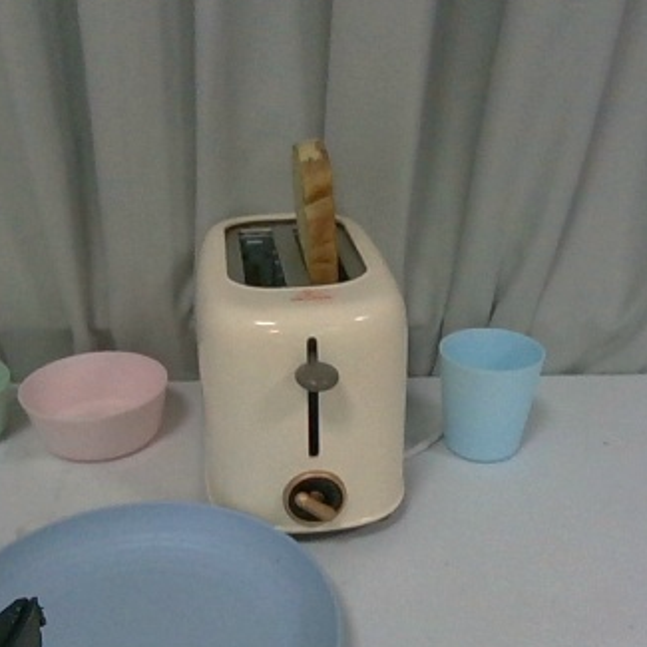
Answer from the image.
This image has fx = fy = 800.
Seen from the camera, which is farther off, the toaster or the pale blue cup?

I think the pale blue cup.

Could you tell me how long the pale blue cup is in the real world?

That's around 10.2 cm.

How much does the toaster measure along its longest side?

Maybe 18.7 cm.

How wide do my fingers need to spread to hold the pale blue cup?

The pale blue cup: about 6.5 cm.

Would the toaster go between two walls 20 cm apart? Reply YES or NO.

YES.

